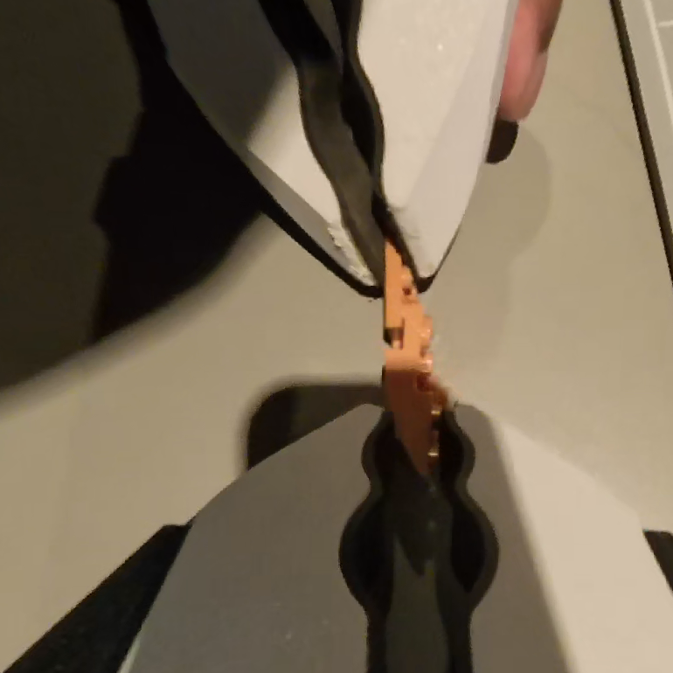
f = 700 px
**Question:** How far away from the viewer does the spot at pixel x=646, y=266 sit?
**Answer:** The camera is 15.8 cm from the spot at pixel x=646, y=266.

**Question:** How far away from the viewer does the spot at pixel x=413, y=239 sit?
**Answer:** The camera is 13.9 cm from the spot at pixel x=413, y=239.

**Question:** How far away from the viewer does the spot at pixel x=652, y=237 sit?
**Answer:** The camera is 16.0 cm from the spot at pixel x=652, y=237.

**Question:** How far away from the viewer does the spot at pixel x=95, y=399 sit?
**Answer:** The camera is 16.6 cm from the spot at pixel x=95, y=399.

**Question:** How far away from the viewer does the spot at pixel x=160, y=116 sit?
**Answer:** The camera is 18.8 cm from the spot at pixel x=160, y=116.

